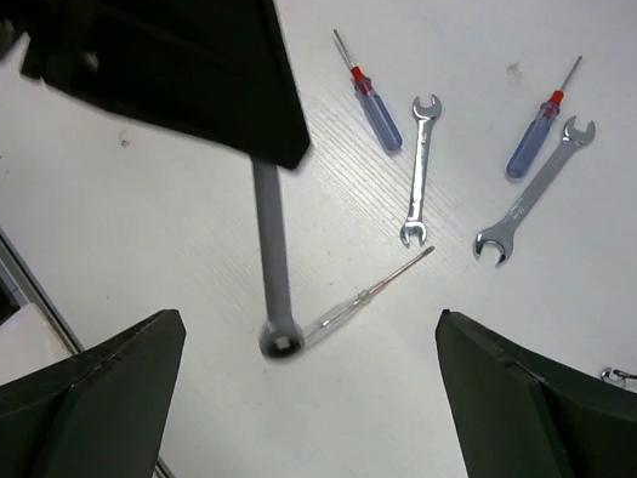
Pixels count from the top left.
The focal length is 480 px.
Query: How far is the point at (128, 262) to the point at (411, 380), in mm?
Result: 257 millimeters
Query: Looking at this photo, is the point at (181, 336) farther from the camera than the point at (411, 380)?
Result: no
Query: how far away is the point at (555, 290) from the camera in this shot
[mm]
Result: 373 millimeters
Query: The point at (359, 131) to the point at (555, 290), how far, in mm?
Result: 205 millimeters
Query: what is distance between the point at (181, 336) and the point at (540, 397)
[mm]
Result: 105 millimeters
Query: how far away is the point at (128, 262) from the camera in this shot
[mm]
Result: 410 millimeters
